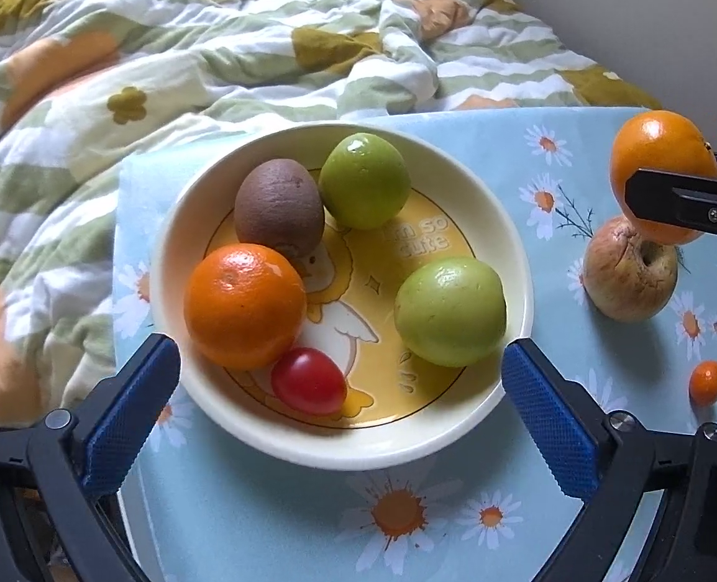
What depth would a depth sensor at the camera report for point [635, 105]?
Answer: Point [635, 105] sits 20.7 in from the camera.
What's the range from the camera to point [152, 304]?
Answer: In this image, the depth of point [152, 304] is roughly 6.3 in.
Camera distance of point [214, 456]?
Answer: Looking through the camera, point [214, 456] is about 6.6 in away.
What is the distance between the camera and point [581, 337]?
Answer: In camera coordinates, point [581, 337] has a depth of 8.8 in.
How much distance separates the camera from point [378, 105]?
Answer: Point [378, 105] is at a depth of 17.5 in.
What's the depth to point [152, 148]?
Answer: Seen from the camera, point [152, 148] lies at a depth of 18.4 in.
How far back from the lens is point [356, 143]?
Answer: Measured from the camera, point [356, 143] is 7.5 in away.
